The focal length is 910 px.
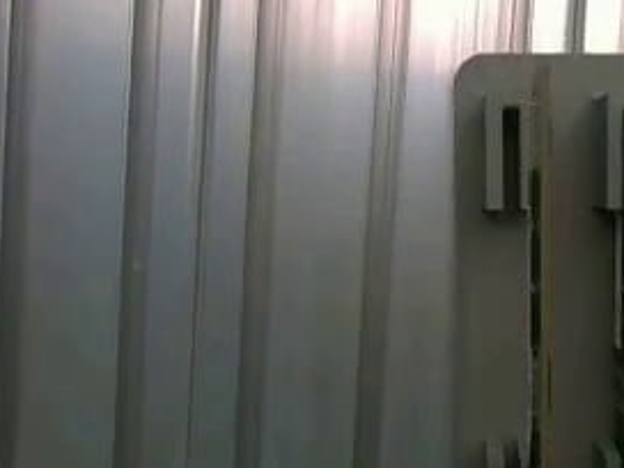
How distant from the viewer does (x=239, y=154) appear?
0.304m

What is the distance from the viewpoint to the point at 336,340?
0.989ft

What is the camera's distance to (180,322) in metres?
0.310

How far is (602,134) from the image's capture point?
264mm

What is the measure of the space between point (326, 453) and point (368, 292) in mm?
55

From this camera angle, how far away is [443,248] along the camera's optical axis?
29.3cm

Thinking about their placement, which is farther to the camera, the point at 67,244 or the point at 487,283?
the point at 67,244

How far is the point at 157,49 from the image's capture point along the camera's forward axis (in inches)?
12.17

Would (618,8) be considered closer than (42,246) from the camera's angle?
Yes

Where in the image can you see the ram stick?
(540, 336)

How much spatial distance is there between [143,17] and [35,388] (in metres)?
0.127

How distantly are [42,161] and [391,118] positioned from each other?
4.49 inches

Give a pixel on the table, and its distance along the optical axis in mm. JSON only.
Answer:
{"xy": [209, 246], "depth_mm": 307}

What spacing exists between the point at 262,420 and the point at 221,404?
0.015 metres

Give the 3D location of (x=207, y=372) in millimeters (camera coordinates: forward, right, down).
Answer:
(309, -33, 46)

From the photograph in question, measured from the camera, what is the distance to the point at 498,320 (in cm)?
28.6

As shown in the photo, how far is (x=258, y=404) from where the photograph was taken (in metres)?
0.307

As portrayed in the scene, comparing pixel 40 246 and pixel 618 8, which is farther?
pixel 40 246

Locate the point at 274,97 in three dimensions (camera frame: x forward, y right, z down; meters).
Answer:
(0.303, -0.011, -0.045)
